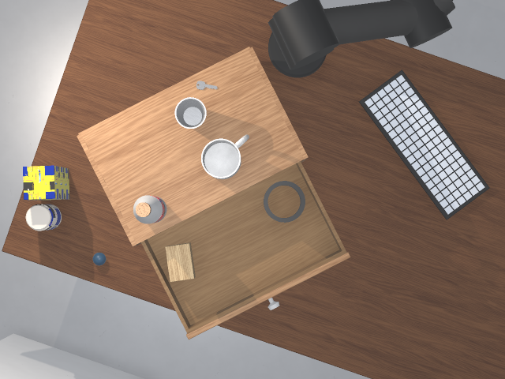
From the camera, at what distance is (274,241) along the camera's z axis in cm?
249.7

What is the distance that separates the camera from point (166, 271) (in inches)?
98.25

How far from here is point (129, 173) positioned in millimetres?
2397

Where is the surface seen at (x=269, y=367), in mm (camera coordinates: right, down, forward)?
(51, 533, 3213)

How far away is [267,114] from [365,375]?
2.291 feet

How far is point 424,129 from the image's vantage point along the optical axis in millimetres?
2606

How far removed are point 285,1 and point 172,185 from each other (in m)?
1.040

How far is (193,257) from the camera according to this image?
249.6cm

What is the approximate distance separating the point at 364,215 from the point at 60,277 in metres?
1.060

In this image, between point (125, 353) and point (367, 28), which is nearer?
point (367, 28)

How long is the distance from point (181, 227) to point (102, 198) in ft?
0.795

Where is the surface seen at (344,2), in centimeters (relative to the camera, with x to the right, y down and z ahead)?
(27.7, -56.2, 323.0)

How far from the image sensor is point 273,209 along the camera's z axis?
2.498m

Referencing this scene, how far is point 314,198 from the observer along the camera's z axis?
2467 millimetres

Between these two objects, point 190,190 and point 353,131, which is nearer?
point 190,190

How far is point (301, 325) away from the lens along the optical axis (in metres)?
2.612

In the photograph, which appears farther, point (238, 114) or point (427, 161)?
point (427, 161)
